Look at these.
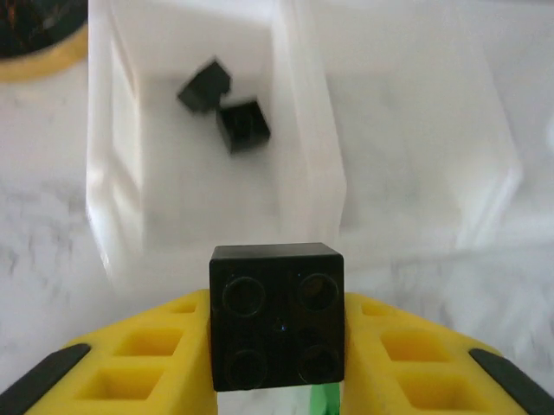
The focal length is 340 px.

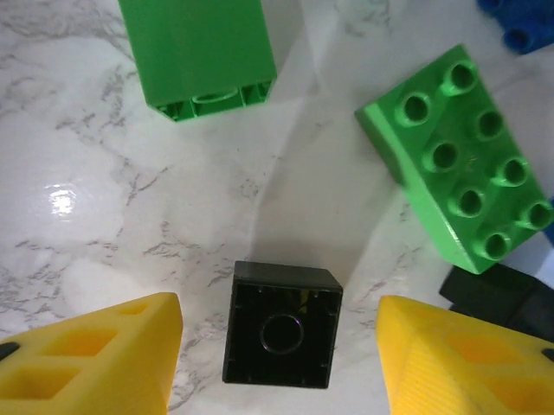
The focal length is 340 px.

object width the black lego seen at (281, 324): 3.2 cm
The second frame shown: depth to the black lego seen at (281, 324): 10.0 cm
